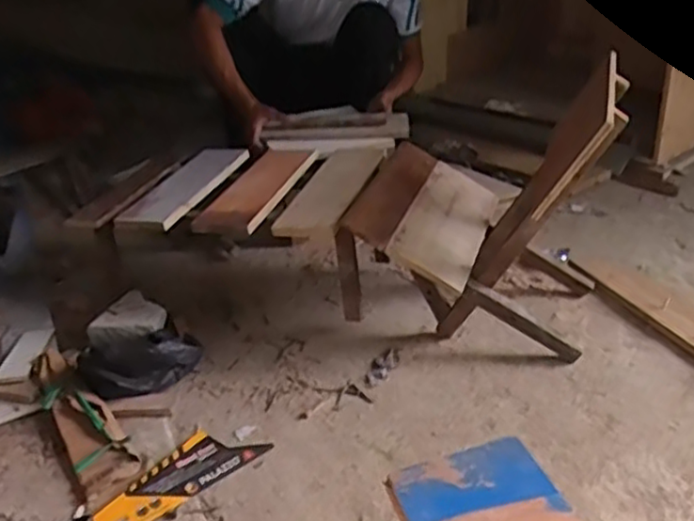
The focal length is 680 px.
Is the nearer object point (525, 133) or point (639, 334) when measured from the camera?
point (639, 334)

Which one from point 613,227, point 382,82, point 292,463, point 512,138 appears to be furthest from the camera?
point 512,138

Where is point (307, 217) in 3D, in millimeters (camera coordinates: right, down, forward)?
(-69, -75, 1189)

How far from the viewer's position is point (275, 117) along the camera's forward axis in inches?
63.94

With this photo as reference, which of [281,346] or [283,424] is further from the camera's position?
[281,346]

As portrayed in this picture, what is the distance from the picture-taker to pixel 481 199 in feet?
4.37

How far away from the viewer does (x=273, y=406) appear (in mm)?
1125

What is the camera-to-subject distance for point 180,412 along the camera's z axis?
1.12 m

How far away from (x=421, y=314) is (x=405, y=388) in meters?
0.25

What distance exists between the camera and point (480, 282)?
1161mm

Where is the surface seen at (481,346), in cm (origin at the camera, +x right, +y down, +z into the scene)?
(24.3, 15.5, 122.0)

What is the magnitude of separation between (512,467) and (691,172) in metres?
1.57

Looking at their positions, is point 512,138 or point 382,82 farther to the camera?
point 512,138

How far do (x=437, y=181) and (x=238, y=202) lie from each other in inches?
15.31

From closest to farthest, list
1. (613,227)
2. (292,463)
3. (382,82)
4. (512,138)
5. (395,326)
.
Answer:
(292,463), (395,326), (613,227), (382,82), (512,138)

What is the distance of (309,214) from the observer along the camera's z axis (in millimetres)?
1200

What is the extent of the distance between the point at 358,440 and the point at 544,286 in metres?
0.56

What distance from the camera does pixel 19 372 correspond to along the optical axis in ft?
4.08

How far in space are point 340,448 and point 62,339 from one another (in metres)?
0.76

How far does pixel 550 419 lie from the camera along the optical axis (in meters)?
1.05

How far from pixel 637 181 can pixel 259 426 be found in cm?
119.7

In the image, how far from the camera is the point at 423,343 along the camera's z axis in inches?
48.56

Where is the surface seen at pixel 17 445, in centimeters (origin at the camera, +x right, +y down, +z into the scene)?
(-52.9, 29.7, 108.7)
